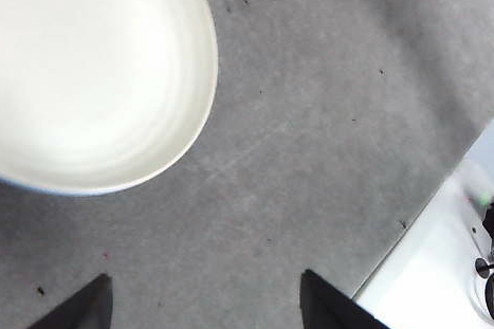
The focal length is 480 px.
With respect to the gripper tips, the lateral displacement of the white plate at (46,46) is 0.097 m left.
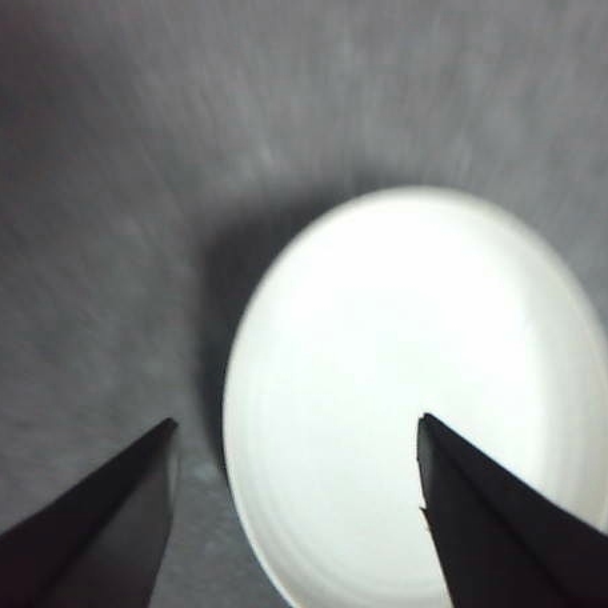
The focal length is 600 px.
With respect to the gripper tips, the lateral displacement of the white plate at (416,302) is 0.058 m right.
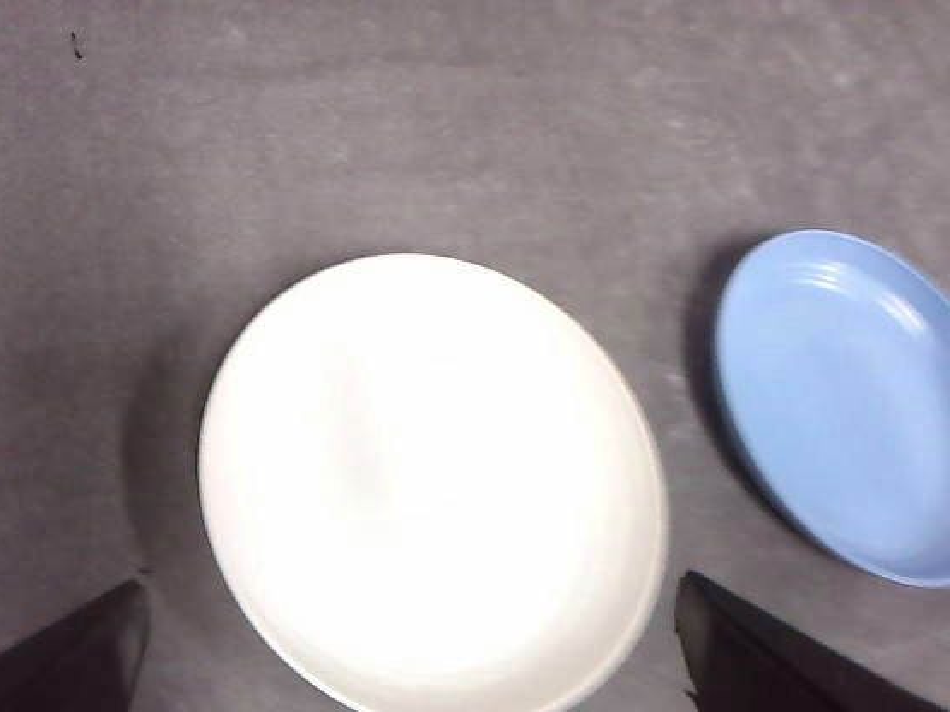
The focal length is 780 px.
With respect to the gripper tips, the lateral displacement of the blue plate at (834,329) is 0.241 m right.
